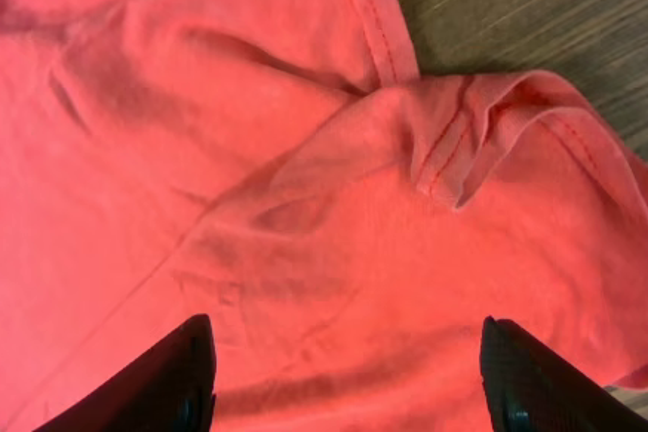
I need the approach-axis distance from the fingertips to the red T-shirt at [484, 180]. Roughly is fine. Answer in a sentence. That'd be 3 inches.
Say whether the arm needs to shift left or right to align with the red T-shirt at [484, 180]. Tell me briefly. Confirmed: right.
